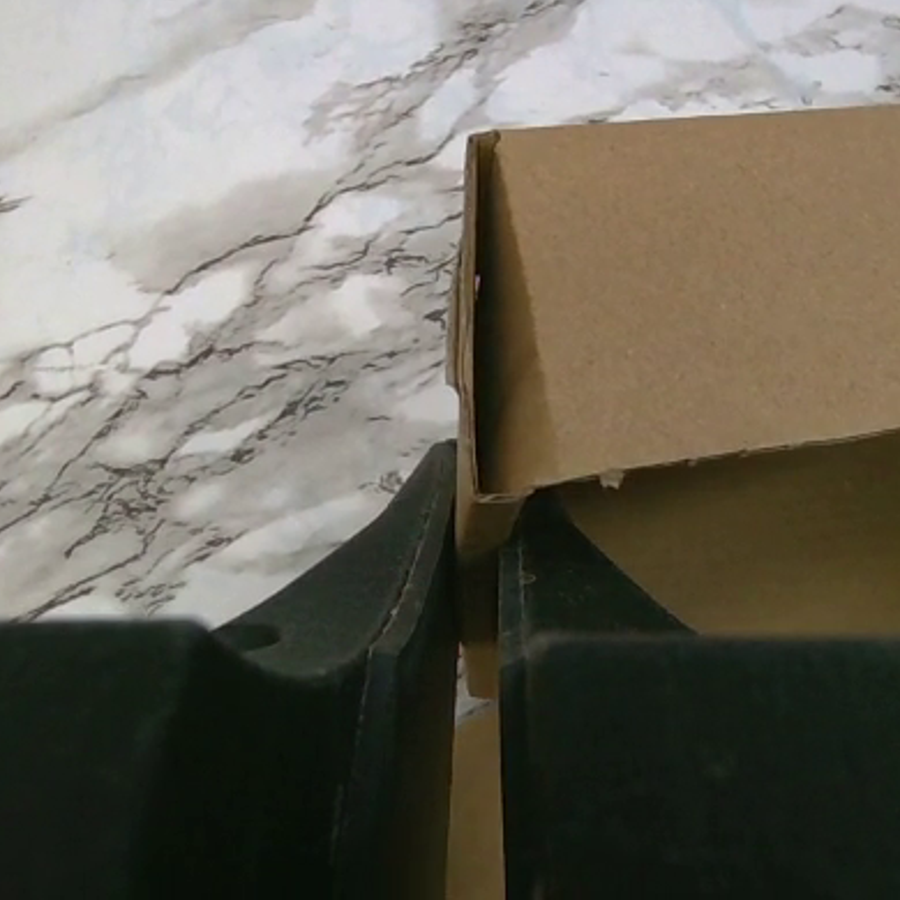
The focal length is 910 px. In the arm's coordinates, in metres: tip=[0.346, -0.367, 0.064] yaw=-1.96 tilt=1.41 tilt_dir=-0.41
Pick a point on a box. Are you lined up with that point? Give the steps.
Box: pixel (864, 370)
Spot straight below the gripper: (484, 471)
Gap right in the image: about 0.038 m
Gap up in the image: about -0.011 m (measured parallel to the ground, though from here the point appears above the landing spot)
Image right, in the arm's axes = (cos(yaw), sin(yaw)) = (cos(-1.96), sin(-1.96)) = (-0.379, -0.925)
Image up, in the arm's axes = (-sin(yaw), cos(yaw)) = (0.925, -0.379)
Move = gap right * image right + gap up * image up = 0.038 * (-0.379, -0.925) + (-0.011) * (0.925, -0.379) = (-0.025, -0.031) m
Goal = tip + move = (0.346, -0.367) + (-0.025, -0.031) = (0.321, -0.398) m
Length of the move = sqrt((-0.025)^2 + (-0.031)^2) = 0.040 m
Lined up (within 0.02 m)? 0.040 >= 0.02, so no
